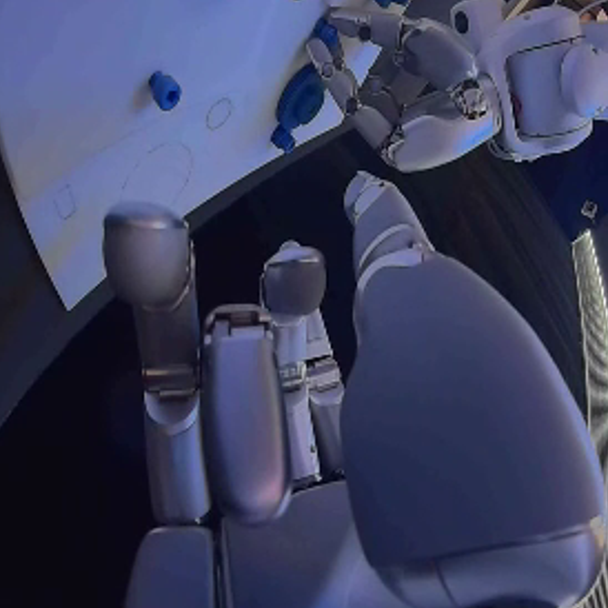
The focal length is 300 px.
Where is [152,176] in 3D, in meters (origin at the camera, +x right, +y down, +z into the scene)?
(-0.110, -0.070, 0.195)

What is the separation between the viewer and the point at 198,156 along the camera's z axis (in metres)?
0.224

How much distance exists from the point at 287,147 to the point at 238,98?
95mm

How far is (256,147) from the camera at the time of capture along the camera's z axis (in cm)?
29.1

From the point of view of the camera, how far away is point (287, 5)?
0.543ft

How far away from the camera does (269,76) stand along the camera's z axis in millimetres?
217

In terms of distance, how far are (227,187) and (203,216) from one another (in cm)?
3.5

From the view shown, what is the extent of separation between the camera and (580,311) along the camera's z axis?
1.880 m

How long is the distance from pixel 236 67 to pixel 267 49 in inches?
1.12

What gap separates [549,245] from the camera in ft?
6.230

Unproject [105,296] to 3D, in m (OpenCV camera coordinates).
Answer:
(-0.177, -0.005, 0.240)

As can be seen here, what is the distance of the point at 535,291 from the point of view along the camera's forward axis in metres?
1.482

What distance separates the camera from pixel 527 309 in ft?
4.259

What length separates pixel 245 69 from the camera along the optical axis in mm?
189

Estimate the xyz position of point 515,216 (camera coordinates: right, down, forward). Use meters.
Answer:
(1.425, -0.495, 1.656)

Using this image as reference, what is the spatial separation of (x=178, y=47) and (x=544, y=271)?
7.674ft

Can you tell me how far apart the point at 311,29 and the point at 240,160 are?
121mm

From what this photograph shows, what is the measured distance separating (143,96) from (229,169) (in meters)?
0.144
